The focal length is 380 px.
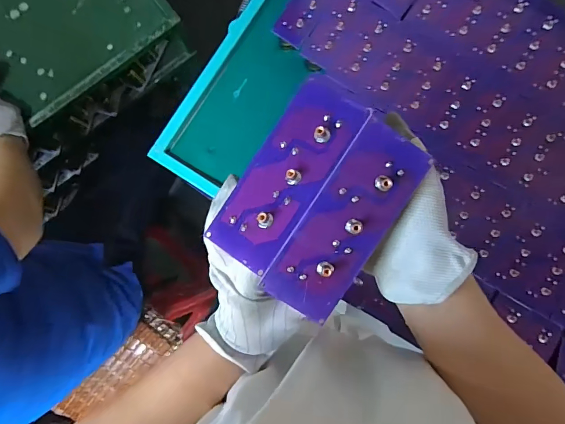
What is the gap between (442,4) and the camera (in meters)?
0.600

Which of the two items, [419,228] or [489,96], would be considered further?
[489,96]

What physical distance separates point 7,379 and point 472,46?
2.688 ft

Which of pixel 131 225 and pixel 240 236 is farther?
pixel 131 225

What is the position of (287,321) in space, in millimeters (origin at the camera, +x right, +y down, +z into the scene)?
(5, 84, 293)

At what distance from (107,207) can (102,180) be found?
61 mm

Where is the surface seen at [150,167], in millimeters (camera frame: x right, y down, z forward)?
(-305, -102, 914)

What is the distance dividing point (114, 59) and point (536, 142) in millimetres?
812

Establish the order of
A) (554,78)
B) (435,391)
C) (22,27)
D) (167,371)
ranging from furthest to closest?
(22,27) → (554,78) → (167,371) → (435,391)

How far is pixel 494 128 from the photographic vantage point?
0.583m

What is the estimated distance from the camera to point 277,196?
268 mm

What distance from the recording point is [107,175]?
87.6cm

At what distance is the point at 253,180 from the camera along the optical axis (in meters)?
0.274

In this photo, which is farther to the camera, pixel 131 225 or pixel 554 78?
pixel 131 225

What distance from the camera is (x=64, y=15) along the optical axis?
33.20 inches

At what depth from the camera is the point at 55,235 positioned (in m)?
0.807

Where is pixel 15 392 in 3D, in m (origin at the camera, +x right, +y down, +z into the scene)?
(-0.361, 0.246, 0.534)

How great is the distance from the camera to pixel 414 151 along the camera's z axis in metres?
0.253

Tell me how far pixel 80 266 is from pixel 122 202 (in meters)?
0.246

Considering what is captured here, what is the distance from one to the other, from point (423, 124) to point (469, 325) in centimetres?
39.4

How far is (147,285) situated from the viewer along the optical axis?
2.956 feet

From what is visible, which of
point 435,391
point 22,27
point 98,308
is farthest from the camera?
point 22,27

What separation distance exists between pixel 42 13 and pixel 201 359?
873mm
